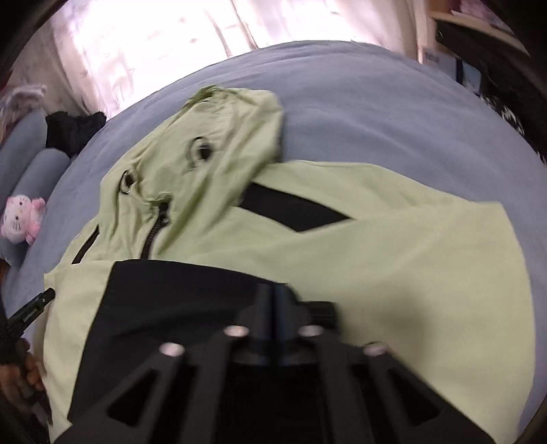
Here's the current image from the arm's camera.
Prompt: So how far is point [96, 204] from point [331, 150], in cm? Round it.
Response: 35

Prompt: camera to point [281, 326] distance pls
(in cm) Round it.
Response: 8

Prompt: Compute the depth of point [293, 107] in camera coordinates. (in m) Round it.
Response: 0.24

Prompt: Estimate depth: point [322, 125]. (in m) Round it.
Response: 0.20

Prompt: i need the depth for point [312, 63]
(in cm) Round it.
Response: 36

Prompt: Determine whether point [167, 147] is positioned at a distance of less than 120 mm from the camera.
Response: no

